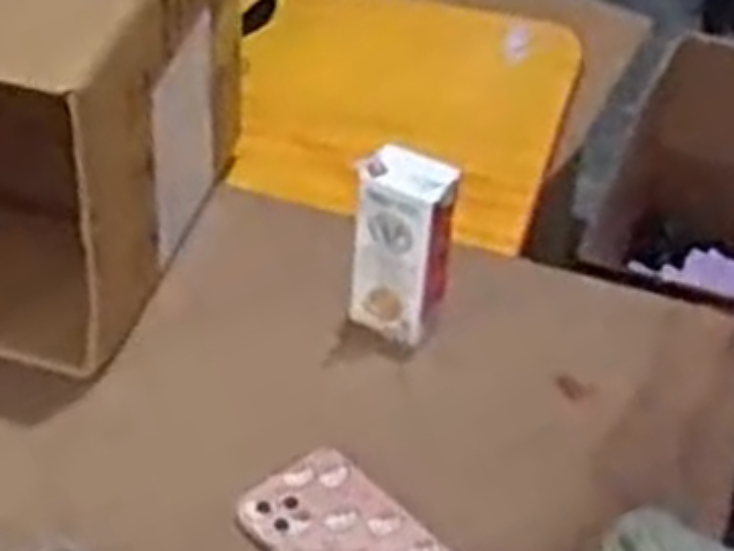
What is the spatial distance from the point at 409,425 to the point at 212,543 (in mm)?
150

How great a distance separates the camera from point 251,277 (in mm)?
994

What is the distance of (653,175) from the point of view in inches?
57.90

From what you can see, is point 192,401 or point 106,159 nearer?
point 106,159

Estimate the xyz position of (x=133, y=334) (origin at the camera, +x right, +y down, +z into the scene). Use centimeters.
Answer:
(-15.6, 3.9, 97.5)

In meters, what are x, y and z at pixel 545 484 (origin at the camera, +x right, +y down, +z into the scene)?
(0.109, 0.129, 0.915)

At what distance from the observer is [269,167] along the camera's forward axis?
1.129m

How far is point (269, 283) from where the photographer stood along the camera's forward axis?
3.255 ft

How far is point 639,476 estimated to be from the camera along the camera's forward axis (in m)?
0.887

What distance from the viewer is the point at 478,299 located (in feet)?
3.251

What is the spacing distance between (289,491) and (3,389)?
0.222 m

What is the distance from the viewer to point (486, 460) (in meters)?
0.940

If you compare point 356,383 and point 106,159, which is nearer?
point 106,159

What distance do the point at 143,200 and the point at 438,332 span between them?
218 millimetres

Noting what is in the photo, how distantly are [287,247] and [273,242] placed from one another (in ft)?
0.033

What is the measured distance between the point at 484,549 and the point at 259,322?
0.709ft

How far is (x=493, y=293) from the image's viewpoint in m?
0.987

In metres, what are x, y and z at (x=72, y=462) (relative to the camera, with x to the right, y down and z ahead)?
(-0.194, 0.123, 0.953)

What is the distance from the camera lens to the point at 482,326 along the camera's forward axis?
98.2 cm

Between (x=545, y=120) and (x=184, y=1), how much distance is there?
40.9 cm
